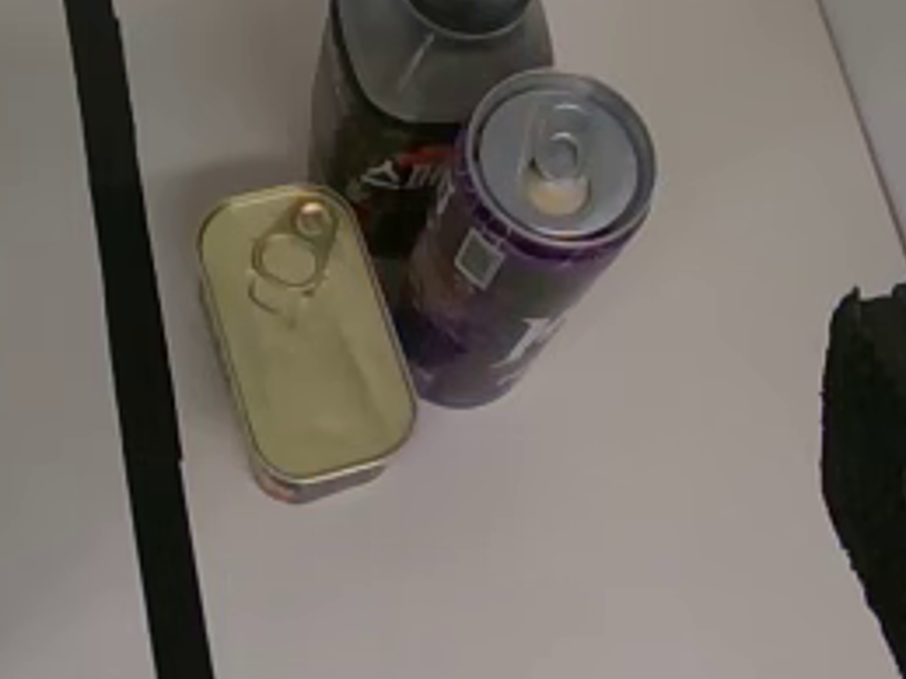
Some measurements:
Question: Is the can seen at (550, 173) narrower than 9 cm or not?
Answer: yes

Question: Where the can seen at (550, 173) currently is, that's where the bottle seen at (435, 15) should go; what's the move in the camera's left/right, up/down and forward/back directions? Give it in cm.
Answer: right: 3.2 cm, down: 4.5 cm, back: 1.4 cm

